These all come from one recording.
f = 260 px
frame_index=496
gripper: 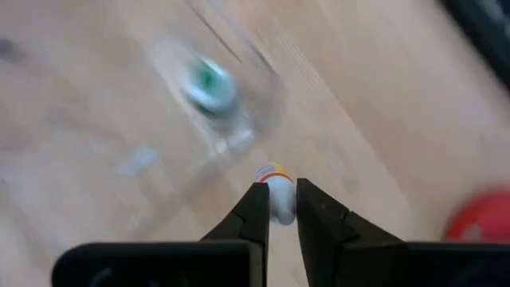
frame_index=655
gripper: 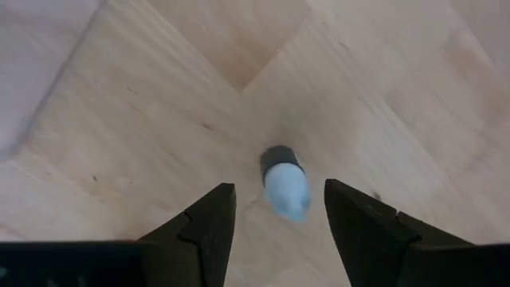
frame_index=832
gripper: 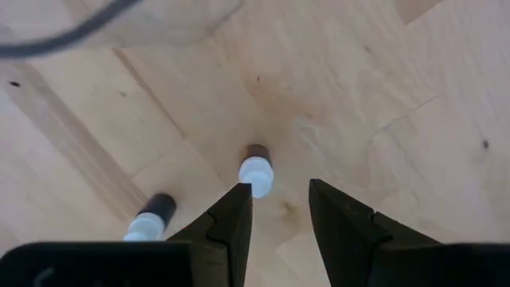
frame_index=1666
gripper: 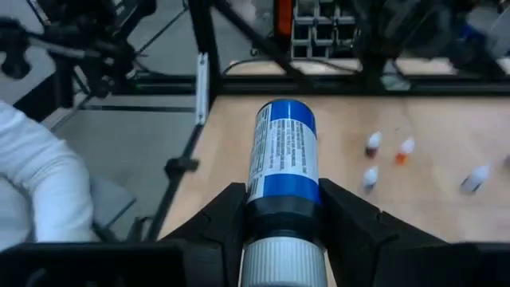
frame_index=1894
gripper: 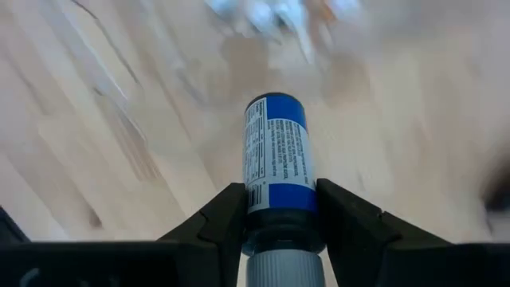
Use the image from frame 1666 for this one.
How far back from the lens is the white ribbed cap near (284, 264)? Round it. ~7 centimeters.
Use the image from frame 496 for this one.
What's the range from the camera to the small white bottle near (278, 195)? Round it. ~10 centimeters.
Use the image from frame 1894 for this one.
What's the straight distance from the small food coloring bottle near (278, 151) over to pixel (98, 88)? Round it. ~22 centimeters.
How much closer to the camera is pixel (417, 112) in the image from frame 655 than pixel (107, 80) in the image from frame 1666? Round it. 46 centimeters.
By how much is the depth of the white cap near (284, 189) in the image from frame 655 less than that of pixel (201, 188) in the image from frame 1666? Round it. 32 centimeters.
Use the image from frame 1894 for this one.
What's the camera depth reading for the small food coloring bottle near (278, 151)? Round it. ~10 centimeters.
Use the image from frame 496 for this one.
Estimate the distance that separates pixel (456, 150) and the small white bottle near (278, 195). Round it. ~26 centimeters.
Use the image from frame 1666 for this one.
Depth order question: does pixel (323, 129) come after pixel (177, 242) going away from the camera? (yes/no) Yes.
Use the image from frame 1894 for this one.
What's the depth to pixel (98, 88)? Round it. ~25 centimeters.
